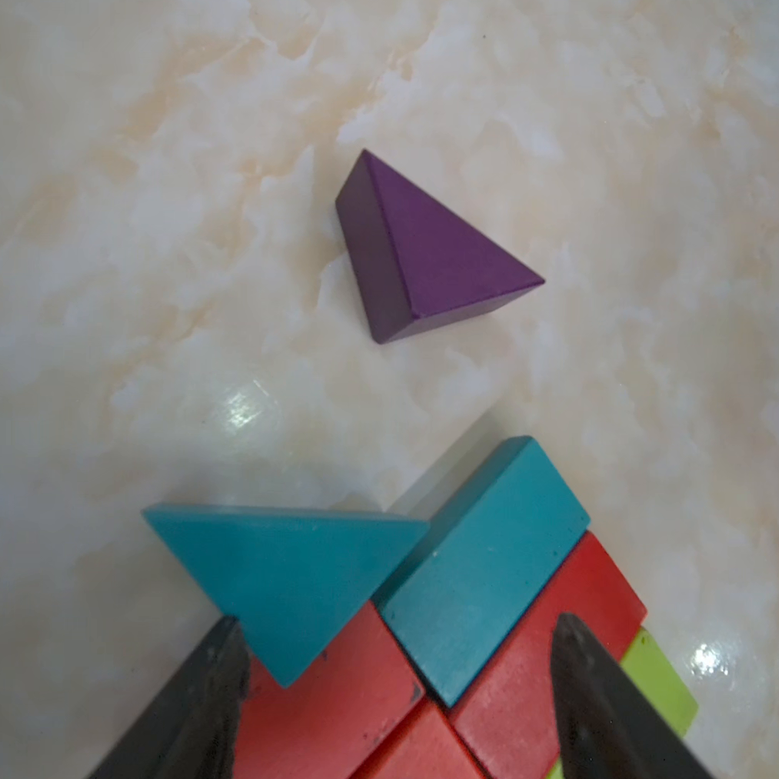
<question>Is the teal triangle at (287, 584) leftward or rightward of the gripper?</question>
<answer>left</answer>
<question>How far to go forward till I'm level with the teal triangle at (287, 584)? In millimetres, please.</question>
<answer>9</answer>
